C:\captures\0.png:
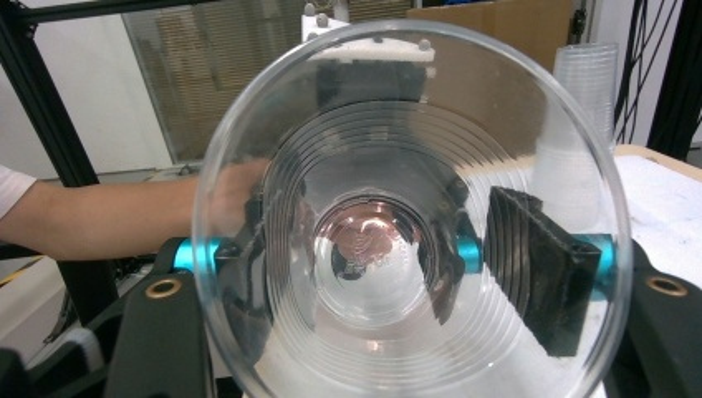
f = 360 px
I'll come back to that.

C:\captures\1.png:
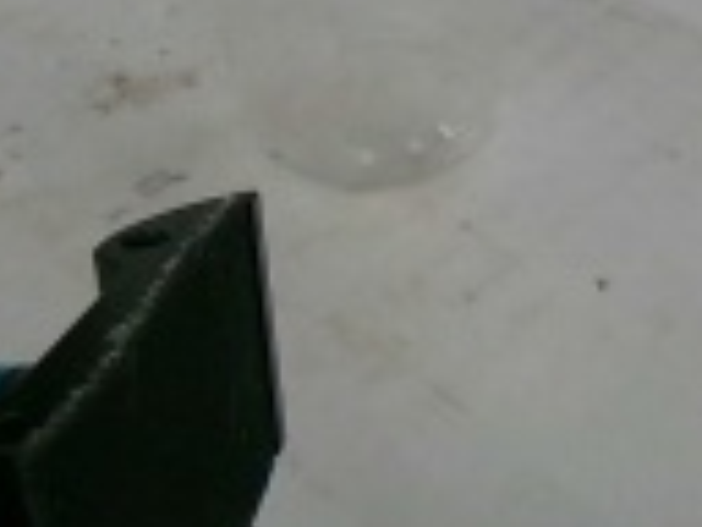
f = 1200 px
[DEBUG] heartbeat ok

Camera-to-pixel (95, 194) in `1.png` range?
The depth is 22.4 cm.
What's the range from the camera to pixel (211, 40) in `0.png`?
About 219.0 cm.
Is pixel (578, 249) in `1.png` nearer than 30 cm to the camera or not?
yes
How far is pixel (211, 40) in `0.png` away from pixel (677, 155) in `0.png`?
Around 233.7 cm, point to point.
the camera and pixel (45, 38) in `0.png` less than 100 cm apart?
no
